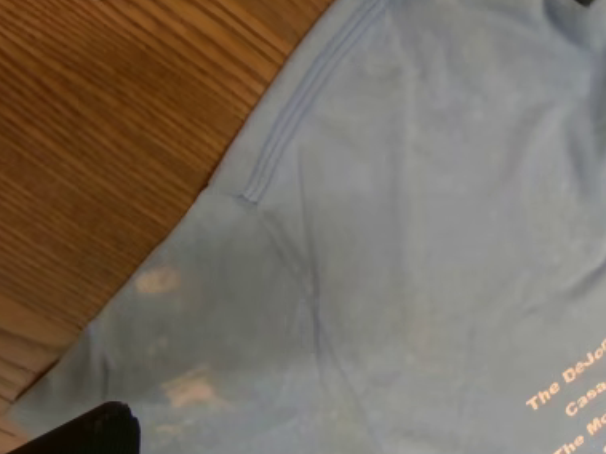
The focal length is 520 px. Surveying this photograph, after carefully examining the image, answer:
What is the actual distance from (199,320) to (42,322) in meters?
0.065

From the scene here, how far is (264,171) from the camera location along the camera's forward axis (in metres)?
0.244

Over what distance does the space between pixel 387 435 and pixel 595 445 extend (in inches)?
4.98

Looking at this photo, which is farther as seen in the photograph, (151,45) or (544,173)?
(544,173)

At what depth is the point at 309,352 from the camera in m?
0.254

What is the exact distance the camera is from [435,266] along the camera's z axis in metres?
0.252

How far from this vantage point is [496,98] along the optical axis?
250 millimetres

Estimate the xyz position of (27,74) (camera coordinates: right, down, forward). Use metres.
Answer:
(-0.109, -0.061, 0.232)

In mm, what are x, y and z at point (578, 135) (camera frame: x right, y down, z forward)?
(144, -49, 256)

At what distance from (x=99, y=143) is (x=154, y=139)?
0.022 m

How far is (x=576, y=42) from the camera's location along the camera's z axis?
25.3 centimetres

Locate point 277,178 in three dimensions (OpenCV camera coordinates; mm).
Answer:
(-11, -22, 245)

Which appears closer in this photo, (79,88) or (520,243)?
(79,88)

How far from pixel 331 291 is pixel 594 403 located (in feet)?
0.554

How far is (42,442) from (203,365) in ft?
0.571

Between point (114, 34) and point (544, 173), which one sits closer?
point (114, 34)

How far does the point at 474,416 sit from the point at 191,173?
0.190 meters

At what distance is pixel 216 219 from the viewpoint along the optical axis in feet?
0.804

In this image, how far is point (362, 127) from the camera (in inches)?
9.66

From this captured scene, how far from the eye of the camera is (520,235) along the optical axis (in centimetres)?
25.5

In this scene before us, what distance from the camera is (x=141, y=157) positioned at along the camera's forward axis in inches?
9.43
